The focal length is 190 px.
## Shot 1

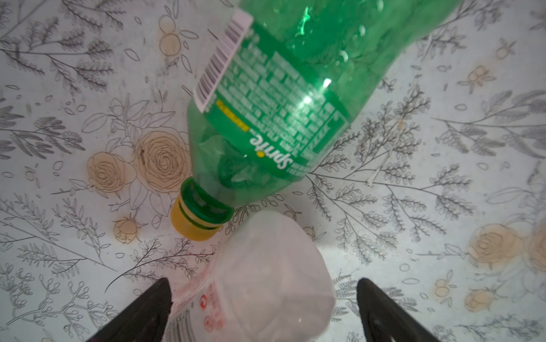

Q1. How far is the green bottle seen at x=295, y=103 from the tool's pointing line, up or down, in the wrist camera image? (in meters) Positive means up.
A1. 0.081

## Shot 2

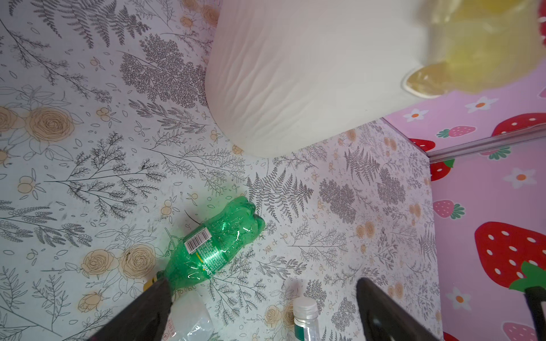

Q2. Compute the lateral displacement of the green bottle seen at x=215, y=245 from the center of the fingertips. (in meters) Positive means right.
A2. -0.059

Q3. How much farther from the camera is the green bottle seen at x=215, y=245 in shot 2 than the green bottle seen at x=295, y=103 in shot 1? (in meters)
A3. 0.177

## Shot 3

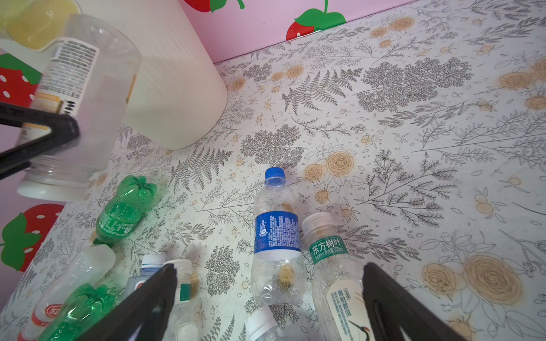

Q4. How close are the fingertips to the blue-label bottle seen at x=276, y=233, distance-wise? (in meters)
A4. 0.128

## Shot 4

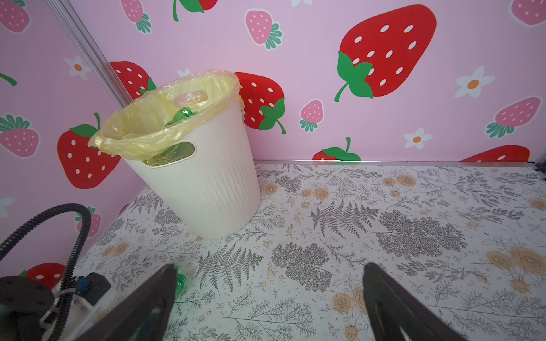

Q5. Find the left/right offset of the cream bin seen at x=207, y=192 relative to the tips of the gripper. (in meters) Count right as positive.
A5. -0.121

